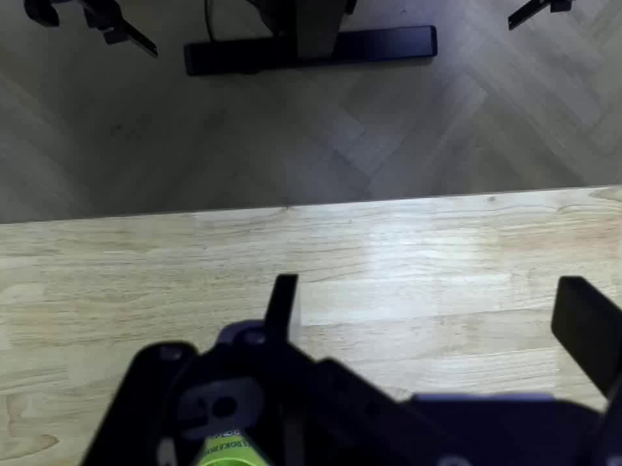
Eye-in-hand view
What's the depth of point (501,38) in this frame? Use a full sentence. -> The camera sees point (501,38) at a depth of 4.3 ft.
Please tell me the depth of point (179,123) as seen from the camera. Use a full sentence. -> The range from the camera to point (179,123) is 4.4 ft.
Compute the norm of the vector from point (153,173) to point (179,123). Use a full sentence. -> The distance from point (153,173) to point (179,123) is 0.5 ft.
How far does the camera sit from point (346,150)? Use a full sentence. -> The estimated depth of point (346,150) from the camera is 4.4 ft.
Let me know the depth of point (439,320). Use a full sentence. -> Seen from the camera, point (439,320) lies at a depth of 1.8 ft.
